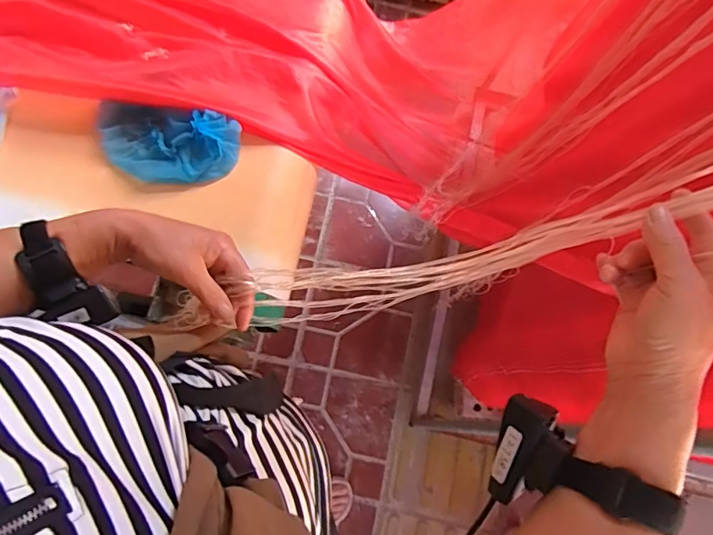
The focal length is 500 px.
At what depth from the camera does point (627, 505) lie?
0.999 feet

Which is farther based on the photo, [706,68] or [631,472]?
[706,68]

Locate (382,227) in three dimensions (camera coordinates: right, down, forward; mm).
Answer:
(75, -116, 1461)

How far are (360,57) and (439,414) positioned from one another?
88.8 cm

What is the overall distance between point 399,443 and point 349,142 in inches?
32.50

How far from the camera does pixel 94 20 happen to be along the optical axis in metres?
0.726

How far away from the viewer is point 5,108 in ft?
2.246

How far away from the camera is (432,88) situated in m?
1.020

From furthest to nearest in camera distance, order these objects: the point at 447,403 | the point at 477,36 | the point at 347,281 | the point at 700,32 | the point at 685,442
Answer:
the point at 447,403
the point at 477,36
the point at 700,32
the point at 347,281
the point at 685,442

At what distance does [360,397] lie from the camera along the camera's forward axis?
4.356 feet

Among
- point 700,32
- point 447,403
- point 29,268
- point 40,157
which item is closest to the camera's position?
point 29,268

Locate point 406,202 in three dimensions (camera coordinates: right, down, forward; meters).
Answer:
(0.090, -0.119, 0.927)

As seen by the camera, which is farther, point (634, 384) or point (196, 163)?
point (196, 163)

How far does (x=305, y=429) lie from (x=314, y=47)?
0.581 m

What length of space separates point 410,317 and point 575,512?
104.8cm

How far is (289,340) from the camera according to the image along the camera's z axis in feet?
4.386

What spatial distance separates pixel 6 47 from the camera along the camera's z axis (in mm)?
681

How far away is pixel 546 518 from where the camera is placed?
0.324 metres

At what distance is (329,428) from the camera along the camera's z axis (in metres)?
1.312

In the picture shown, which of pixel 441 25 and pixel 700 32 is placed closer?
pixel 700 32

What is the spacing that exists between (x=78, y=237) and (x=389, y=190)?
56.6 cm

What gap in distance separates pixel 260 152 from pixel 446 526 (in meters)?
1.052

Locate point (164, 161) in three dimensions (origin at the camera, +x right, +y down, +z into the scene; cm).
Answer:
(-27.0, -14.9, 69.0)
